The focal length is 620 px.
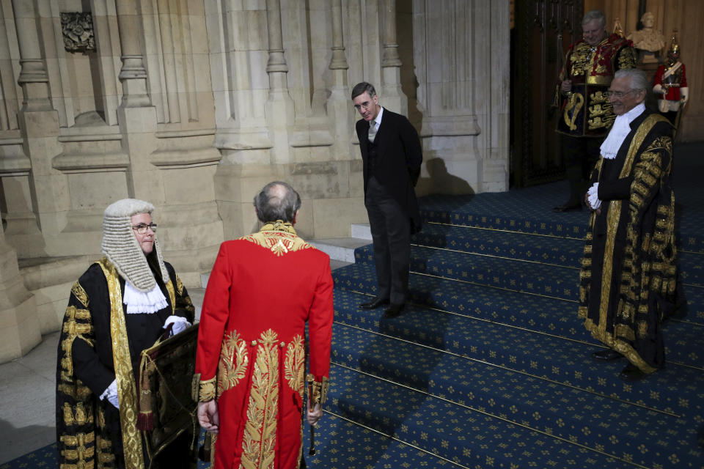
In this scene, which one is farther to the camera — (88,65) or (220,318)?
(88,65)

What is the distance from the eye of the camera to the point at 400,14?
693 cm

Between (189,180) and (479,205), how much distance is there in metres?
2.97

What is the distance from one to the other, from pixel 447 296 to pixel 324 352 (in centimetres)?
253

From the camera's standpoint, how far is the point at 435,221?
6.16 m

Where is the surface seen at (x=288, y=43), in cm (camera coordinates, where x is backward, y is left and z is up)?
(-623, 64, 191)

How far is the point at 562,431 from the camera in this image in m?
3.41

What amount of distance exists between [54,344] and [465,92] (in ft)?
16.1

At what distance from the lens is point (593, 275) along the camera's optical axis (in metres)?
3.64

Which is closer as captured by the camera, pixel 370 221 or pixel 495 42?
pixel 370 221

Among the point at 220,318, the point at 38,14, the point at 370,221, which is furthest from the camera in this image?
the point at 38,14

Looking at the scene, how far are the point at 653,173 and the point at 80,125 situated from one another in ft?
17.3

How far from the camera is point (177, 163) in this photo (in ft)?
20.4

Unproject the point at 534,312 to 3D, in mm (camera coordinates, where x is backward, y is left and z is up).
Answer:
(-4348, -1274, -546)

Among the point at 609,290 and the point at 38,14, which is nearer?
the point at 609,290

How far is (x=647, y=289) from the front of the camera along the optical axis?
3414mm

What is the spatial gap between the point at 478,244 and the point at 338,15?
2715 millimetres

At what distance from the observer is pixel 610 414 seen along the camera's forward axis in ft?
11.1

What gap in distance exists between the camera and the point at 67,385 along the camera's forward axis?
2.59 metres

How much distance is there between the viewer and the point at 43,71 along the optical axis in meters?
6.06

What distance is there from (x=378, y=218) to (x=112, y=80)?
329 cm

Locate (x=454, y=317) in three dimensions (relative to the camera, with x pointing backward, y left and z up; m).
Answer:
(-4.70, -0.77, -0.63)

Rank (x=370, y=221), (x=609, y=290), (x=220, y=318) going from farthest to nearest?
(x=370, y=221)
(x=609, y=290)
(x=220, y=318)
